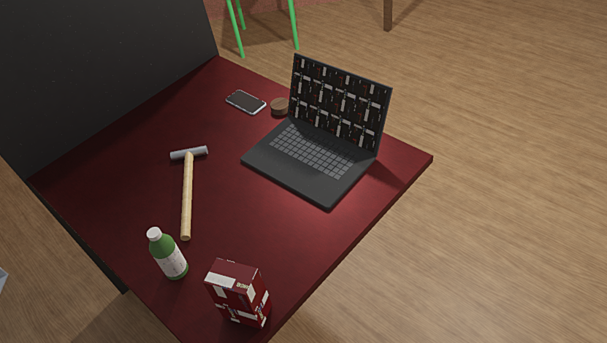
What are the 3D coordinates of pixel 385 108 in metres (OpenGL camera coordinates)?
(0.220, 0.170, -1.230)

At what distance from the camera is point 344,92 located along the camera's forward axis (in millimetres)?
1297

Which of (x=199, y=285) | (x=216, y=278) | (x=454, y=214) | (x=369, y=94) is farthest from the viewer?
(x=454, y=214)

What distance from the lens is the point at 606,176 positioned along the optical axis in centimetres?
209.9

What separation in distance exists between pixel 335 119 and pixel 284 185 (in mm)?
254

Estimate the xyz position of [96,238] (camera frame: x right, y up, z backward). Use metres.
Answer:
(-0.564, -0.182, -1.244)

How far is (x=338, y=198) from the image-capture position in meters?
1.22

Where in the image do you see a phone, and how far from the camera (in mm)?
(245, 102), 1554 mm

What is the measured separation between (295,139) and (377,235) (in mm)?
832

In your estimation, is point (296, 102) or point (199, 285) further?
point (296, 102)

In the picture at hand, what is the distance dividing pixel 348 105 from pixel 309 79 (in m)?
0.15

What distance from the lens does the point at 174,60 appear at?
5.465 ft

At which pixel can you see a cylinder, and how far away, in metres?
[279,106], 1.491 metres

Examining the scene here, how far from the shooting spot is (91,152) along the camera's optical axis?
1490 millimetres

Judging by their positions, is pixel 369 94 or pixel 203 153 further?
pixel 203 153

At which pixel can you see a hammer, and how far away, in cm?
(187,185), 130.0 cm

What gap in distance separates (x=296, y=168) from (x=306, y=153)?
62mm

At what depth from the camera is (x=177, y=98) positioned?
163.4 cm

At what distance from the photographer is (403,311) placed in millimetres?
1787

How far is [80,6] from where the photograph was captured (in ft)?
4.40

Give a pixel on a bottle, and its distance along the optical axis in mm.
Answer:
(166, 254), 1048 mm
